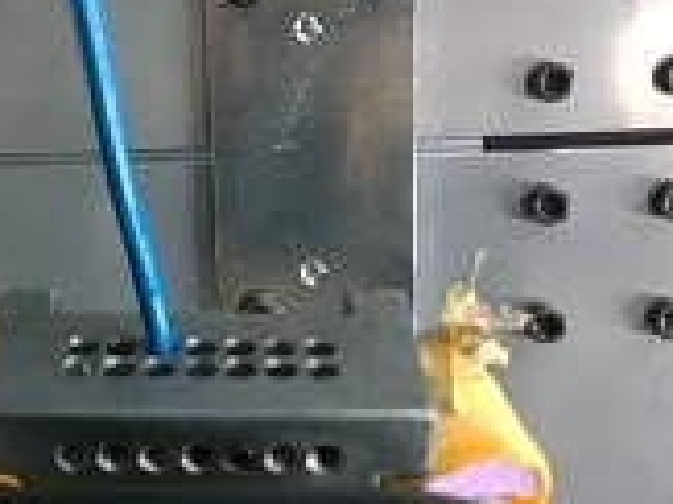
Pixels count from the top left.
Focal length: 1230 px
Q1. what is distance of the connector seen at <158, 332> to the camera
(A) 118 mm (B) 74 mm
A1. A

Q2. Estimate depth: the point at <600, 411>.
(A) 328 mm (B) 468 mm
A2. A

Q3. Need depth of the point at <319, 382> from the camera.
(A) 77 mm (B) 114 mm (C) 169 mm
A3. B

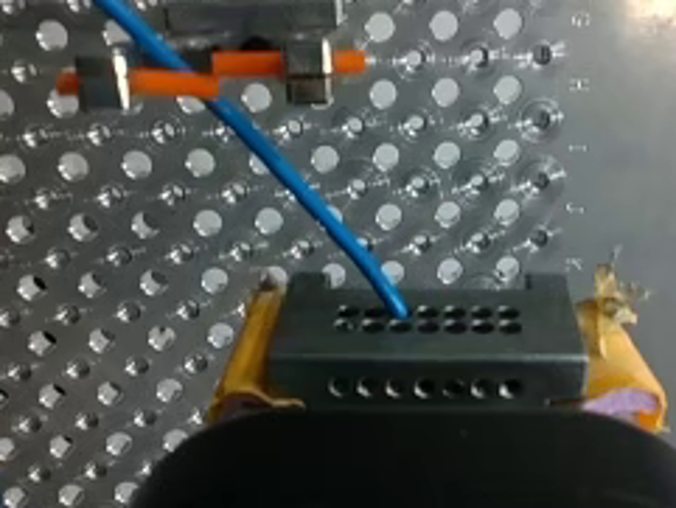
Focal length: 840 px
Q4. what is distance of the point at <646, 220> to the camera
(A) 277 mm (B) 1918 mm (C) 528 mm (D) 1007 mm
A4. A

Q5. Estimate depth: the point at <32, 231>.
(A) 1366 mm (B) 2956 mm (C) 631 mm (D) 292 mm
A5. D

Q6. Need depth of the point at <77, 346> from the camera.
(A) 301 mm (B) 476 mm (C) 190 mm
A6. A

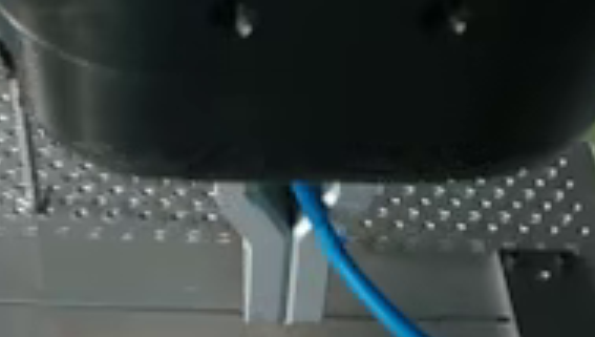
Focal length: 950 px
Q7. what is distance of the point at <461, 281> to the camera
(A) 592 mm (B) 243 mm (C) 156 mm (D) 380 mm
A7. A

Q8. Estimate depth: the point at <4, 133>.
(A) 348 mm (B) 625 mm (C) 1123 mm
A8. B

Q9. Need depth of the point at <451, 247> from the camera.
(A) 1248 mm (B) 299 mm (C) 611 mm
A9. C

